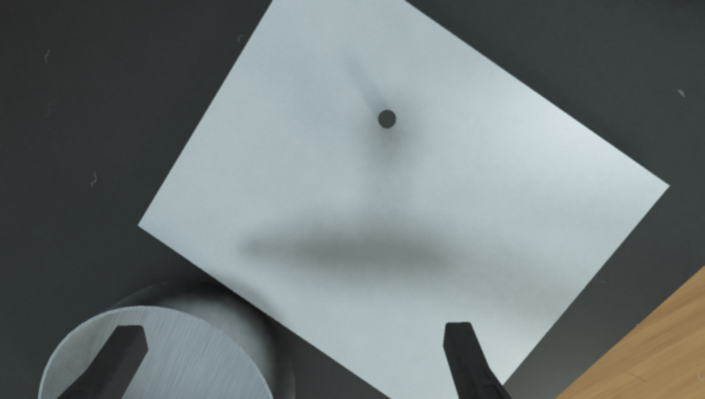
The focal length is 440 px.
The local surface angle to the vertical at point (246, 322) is 1°.
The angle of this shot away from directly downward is 10°.
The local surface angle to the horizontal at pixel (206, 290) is 88°.
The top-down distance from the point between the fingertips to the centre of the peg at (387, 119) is 2.8 in.
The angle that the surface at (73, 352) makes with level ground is 89°.
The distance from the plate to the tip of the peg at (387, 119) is 0.6 in.
